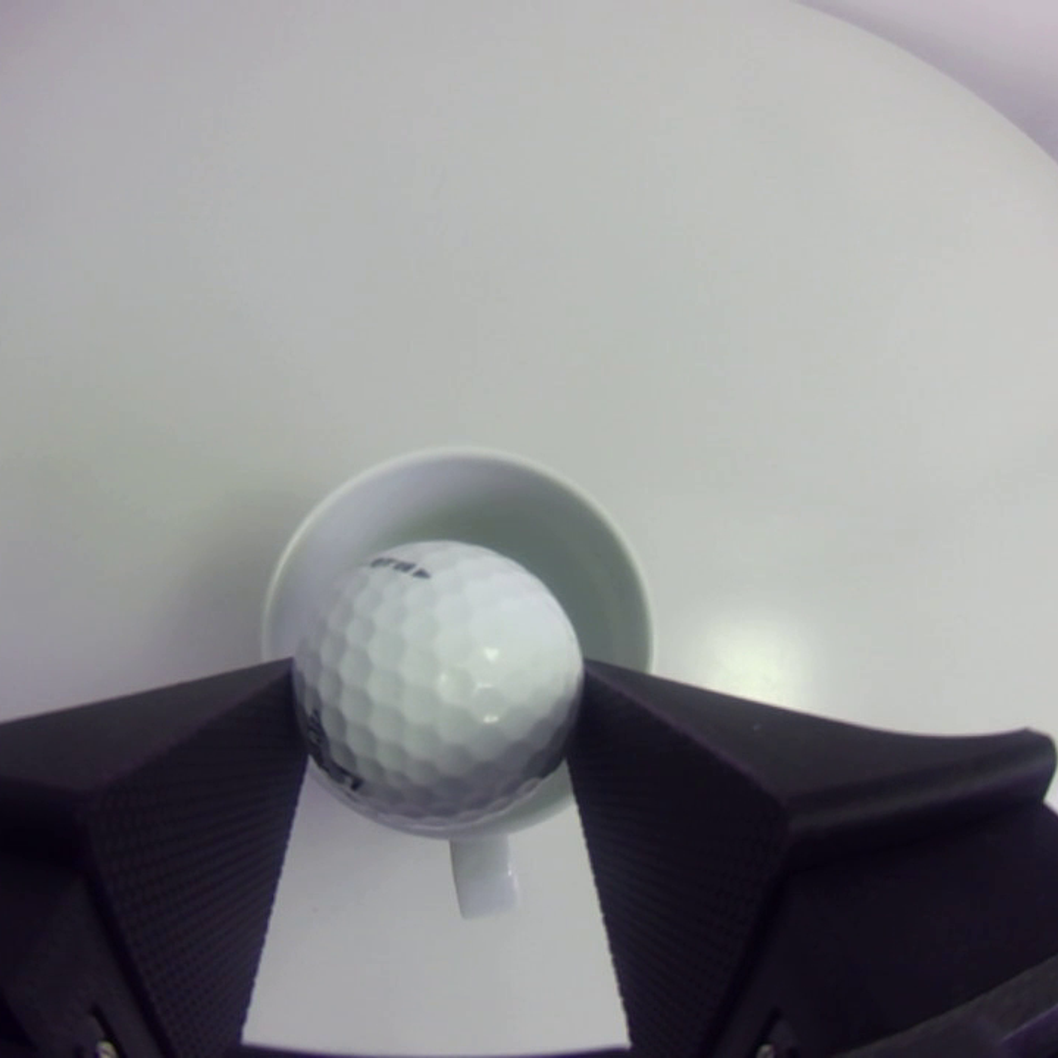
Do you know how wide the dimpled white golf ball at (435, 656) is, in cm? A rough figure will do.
5 cm
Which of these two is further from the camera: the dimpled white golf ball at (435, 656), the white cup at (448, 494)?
the white cup
